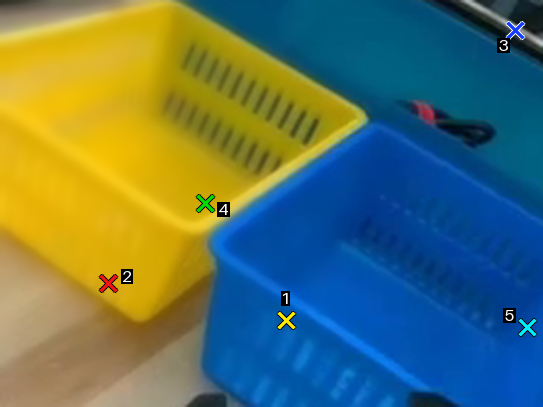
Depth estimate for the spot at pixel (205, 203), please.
The camera is 0.354 metres from the spot at pixel (205, 203).
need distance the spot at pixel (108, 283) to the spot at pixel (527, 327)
The distance is about 0.177 metres.
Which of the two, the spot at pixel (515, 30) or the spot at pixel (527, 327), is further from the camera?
The spot at pixel (515, 30), it's more distant.
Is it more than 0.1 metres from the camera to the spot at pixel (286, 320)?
Yes
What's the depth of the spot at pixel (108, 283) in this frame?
0.271 metres or so.
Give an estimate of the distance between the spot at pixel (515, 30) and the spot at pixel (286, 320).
About 0.632 metres apart.
